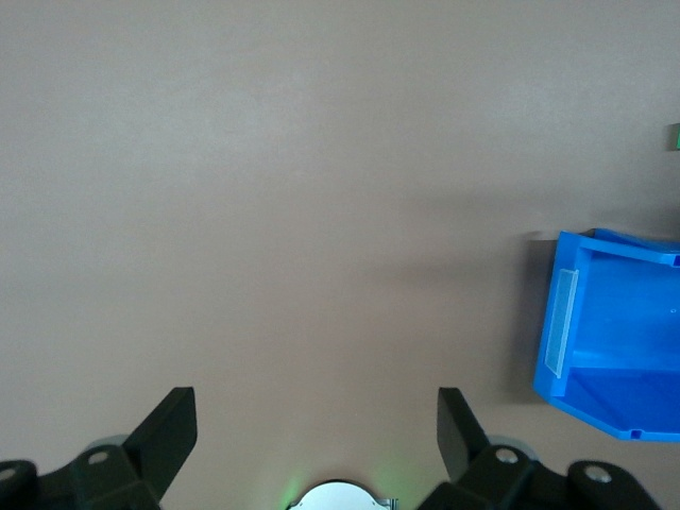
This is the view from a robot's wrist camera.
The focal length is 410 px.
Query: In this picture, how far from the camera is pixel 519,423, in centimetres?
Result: 67.2 cm
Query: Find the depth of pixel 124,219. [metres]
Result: 0.606 m
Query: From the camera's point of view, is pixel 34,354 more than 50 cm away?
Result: Yes
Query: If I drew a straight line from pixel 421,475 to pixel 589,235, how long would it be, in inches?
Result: 18.7 in
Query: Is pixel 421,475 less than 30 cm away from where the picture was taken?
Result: No
